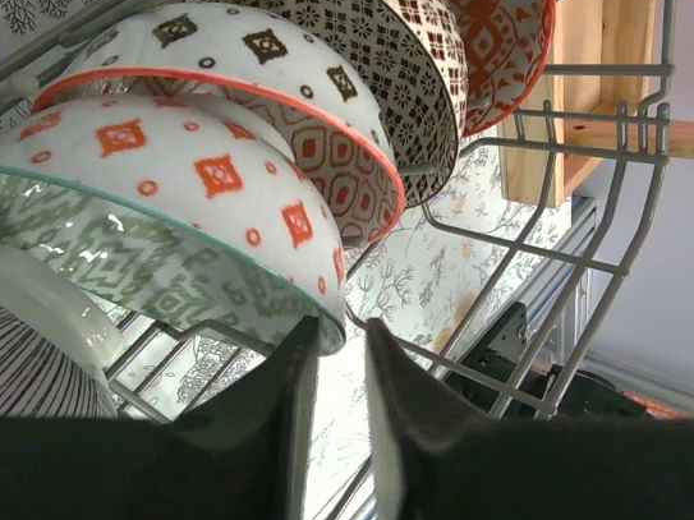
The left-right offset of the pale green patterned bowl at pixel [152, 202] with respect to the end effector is 1.5 inches left.
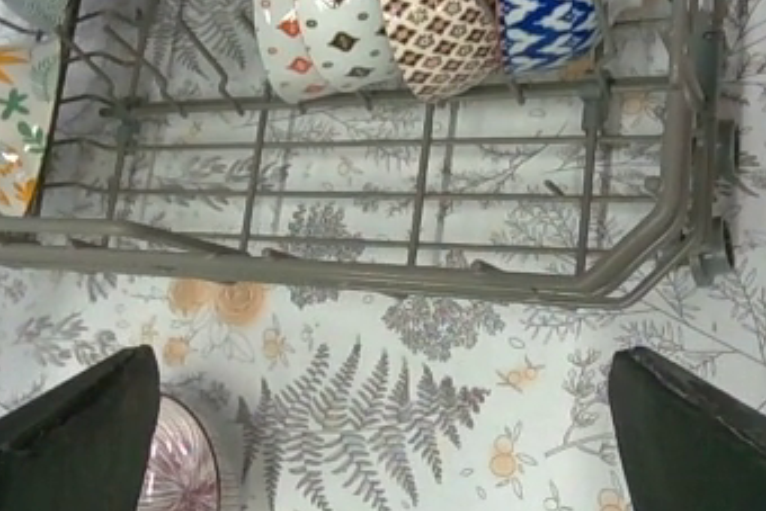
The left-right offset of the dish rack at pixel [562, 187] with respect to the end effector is 3.6 inches right.
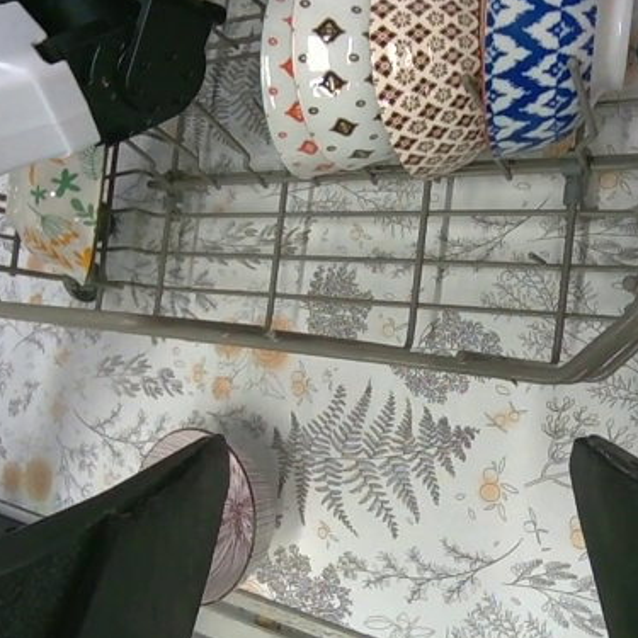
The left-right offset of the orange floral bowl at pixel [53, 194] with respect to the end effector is 9.0 inches left.
